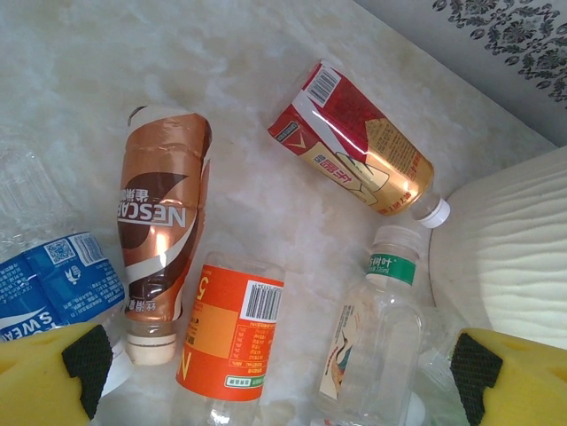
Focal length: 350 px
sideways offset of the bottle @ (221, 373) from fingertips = 35 millimeters to the left.
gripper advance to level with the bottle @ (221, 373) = 75 millimeters.
